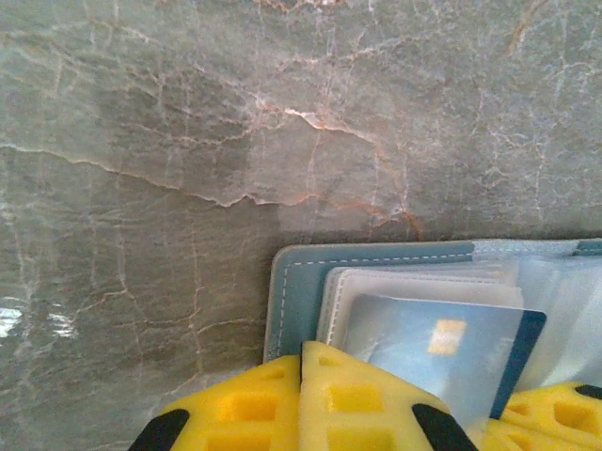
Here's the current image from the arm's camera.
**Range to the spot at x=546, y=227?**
Approximately 119 mm.

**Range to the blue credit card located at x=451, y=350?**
Approximately 104 mm.

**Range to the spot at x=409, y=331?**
Approximately 100 mm.

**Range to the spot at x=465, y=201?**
Approximately 106 mm.

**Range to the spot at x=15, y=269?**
Approximately 76 mm.

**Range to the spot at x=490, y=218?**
Approximately 110 mm.

